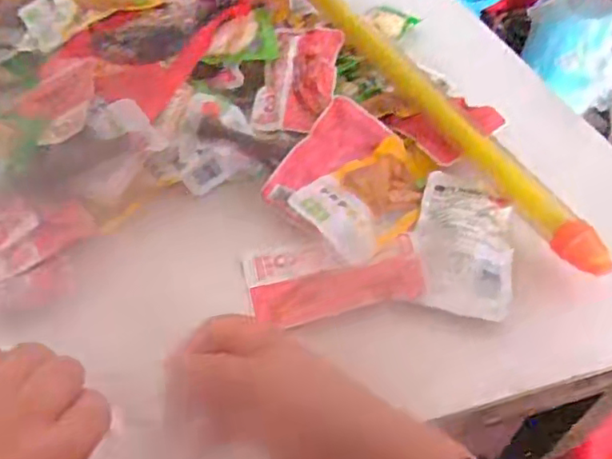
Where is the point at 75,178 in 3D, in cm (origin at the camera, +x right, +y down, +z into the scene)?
(-19.2, -4.2, 48.4)

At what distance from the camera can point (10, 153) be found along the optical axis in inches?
19.56

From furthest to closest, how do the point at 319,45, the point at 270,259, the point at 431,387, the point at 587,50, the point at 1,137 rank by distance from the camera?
the point at 587,50 > the point at 319,45 > the point at 1,137 > the point at 270,259 > the point at 431,387

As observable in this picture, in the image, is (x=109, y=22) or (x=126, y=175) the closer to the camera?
(x=126, y=175)

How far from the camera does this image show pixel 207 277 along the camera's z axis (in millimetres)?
456

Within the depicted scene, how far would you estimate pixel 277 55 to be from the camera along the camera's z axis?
1.946 feet

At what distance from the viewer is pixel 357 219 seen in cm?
48.3

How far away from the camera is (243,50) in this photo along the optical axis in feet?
1.928

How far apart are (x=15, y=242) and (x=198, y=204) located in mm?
146

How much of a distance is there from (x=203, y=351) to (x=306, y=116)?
0.964 ft

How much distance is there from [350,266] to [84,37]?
1.191 feet

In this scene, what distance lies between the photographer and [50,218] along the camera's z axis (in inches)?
18.35

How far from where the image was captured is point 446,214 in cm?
49.2

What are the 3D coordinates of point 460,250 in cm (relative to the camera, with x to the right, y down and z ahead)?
(12.0, 1.7, 46.7)

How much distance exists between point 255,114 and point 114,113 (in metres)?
0.130

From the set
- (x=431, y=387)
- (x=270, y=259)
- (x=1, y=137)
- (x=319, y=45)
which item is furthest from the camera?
(x=319, y=45)

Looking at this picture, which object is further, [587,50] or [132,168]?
[587,50]

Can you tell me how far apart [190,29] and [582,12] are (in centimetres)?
82.1

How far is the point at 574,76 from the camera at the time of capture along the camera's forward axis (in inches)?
45.65

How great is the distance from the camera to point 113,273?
44.7cm

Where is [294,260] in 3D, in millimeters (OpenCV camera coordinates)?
(-9, 24, 461)

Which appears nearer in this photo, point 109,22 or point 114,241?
point 114,241

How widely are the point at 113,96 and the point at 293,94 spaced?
0.166m
